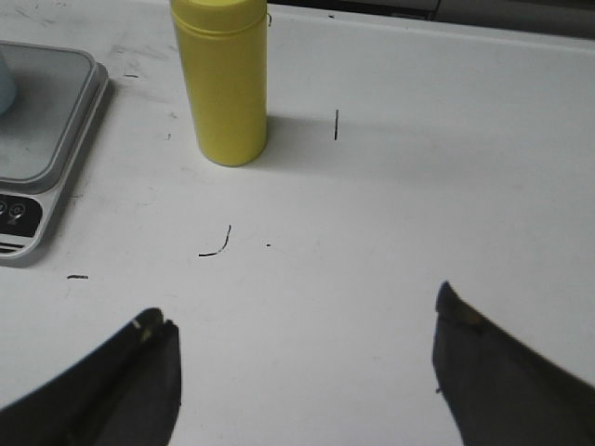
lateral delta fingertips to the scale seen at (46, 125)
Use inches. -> Left 8.1 in
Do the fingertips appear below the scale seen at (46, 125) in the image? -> Yes
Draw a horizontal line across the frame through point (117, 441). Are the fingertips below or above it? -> Above
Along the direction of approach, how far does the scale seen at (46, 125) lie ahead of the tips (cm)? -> Approximately 27.6 cm
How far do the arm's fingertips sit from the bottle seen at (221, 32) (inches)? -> Approximately 8.8 in
